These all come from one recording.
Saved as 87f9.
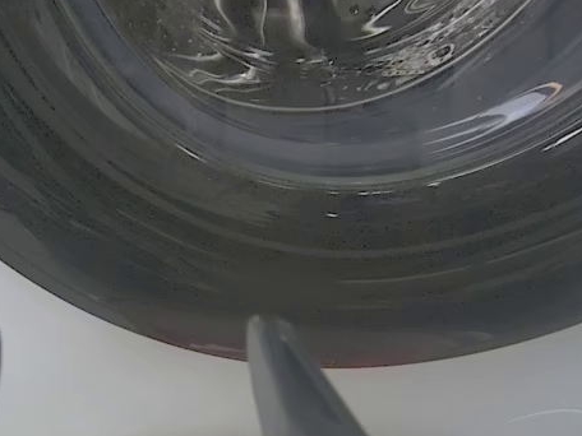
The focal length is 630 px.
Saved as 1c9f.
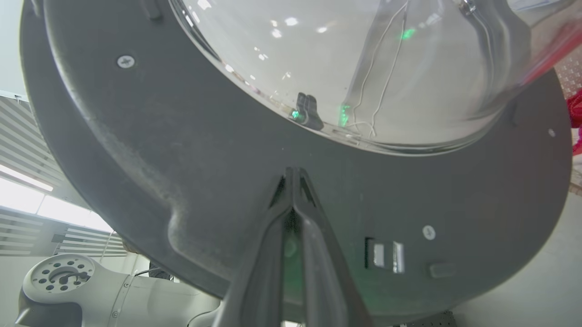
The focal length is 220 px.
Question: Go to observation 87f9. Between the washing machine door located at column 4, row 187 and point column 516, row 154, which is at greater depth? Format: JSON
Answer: {"answer": "point column 516, row 154"}

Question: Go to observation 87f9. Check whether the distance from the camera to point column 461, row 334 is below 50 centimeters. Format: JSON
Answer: {"answer": true}

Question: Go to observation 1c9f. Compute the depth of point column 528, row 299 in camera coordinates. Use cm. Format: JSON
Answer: {"answer_cm": 38.1}

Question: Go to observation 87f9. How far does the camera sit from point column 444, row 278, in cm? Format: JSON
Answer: {"answer_cm": 33.9}

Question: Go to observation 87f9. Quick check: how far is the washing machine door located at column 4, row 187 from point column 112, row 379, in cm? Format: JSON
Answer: {"answer_cm": 17.7}

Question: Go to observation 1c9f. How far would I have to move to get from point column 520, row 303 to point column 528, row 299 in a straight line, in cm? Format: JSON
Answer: {"answer_cm": 1.7}

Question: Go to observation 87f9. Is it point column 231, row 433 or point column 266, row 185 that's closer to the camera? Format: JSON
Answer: {"answer": "point column 266, row 185"}

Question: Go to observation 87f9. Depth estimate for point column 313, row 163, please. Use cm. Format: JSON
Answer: {"answer_cm": 35.8}

